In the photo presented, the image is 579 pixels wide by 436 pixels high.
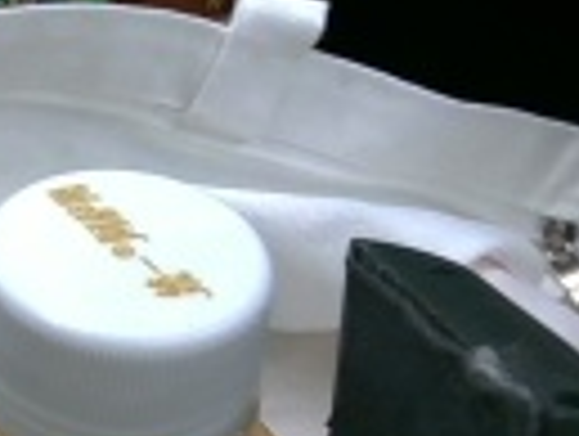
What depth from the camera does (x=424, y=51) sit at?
1.096m

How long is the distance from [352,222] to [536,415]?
7.49 inches

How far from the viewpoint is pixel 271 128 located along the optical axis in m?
0.283

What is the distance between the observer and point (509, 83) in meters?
1.062

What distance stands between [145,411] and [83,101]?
18.2 cm

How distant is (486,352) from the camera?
87 millimetres

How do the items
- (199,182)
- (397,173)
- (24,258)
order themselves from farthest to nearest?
(397,173) > (199,182) > (24,258)

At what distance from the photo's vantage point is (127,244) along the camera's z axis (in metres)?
0.091

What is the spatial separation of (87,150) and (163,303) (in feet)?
0.621

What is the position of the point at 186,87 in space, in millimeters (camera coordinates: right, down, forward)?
(-28, -35, 265)

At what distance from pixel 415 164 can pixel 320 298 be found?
55mm

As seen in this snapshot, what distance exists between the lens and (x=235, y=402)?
9.0cm

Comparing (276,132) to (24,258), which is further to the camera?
(276,132)

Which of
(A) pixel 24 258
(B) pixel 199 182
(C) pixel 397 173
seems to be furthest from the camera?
(C) pixel 397 173

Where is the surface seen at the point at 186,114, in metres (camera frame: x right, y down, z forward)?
(-0.028, -0.028, 0.270)

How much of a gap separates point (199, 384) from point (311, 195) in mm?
209

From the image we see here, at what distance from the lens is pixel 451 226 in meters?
0.276

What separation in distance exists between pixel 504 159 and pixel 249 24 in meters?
0.094

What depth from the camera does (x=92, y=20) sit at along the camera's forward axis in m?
0.233

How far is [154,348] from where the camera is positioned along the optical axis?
82 mm

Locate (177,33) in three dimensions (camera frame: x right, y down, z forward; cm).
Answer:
(-2.9, -4.8, 25.4)
